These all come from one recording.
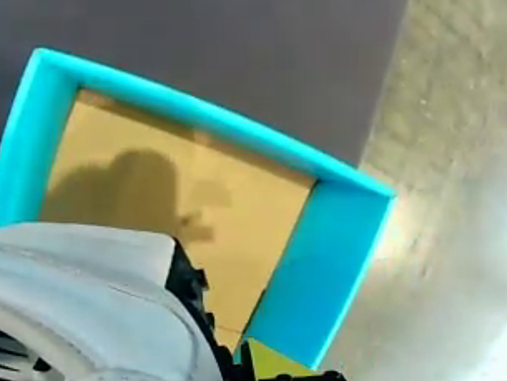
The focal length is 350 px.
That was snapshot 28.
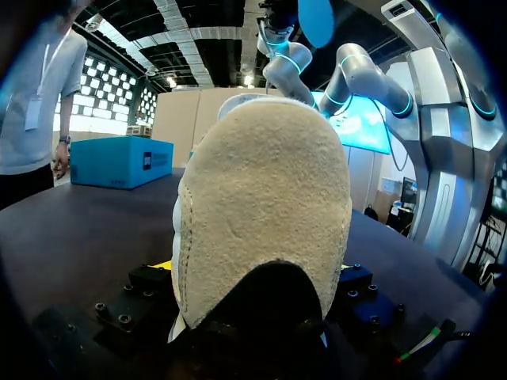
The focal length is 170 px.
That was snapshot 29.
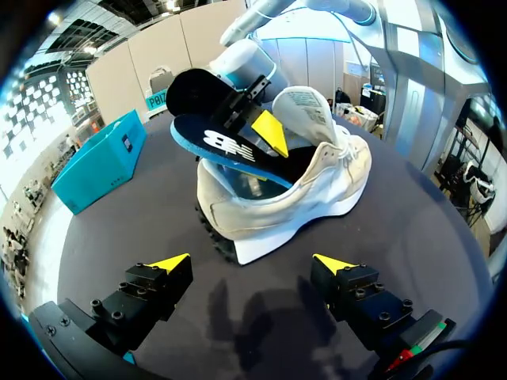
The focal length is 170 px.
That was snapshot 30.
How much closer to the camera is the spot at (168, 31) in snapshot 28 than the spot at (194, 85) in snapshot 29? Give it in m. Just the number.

5.040

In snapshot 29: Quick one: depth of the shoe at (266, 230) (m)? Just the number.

0.062

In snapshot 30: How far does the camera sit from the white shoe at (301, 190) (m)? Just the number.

0.148

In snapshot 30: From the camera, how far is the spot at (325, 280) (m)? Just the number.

0.078

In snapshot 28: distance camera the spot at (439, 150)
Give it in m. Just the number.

1.446

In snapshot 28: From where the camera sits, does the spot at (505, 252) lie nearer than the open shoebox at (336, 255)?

Nope.

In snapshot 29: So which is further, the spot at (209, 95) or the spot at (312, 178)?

spot at (209, 95)

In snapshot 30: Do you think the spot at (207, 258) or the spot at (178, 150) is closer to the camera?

spot at (207, 258)

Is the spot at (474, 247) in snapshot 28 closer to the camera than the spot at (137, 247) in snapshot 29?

Nope.

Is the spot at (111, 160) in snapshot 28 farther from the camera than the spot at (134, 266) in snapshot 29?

Yep.

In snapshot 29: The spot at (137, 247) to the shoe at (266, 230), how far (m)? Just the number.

0.167

